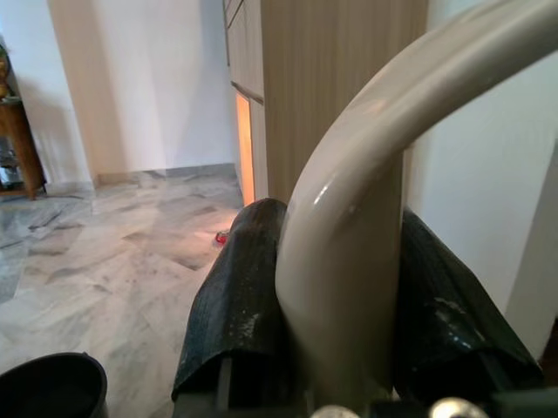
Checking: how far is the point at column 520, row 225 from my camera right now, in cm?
It's about 69.4 cm away.

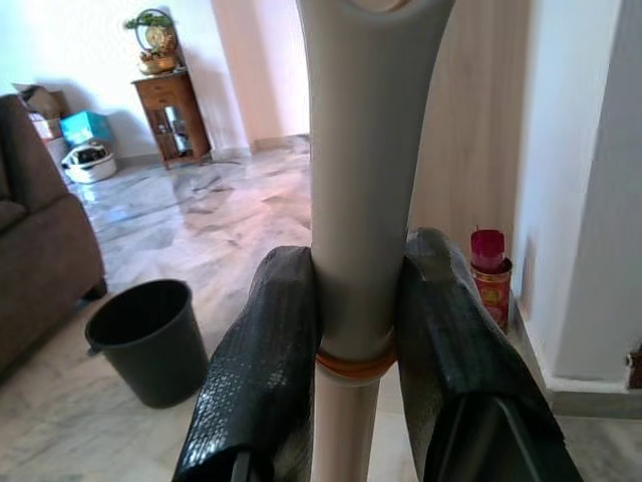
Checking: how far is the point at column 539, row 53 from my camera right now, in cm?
It's about 84.3 cm away.

